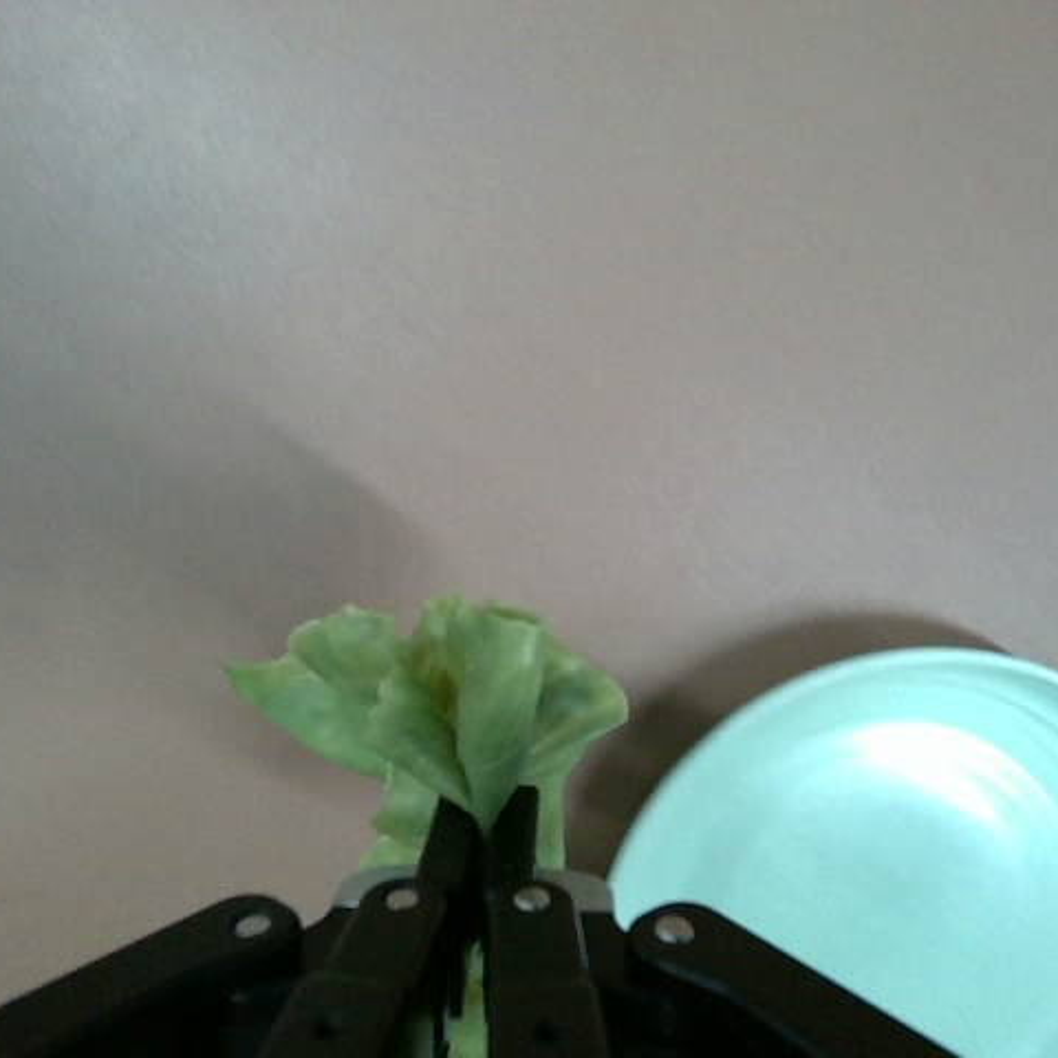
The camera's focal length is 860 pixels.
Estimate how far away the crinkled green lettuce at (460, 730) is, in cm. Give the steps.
True size ≈ 6.0 cm
Opposite edges: (284, 729), (602, 732)
Apparent size = √((602 - 284)² + (732 - 729)²) = 318 px
Distance = focal length × true size / apparent size = 860 × 6.0 / 318 = 16.2 cm
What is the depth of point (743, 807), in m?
0.267
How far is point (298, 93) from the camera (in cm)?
24.4
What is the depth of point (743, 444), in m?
0.263
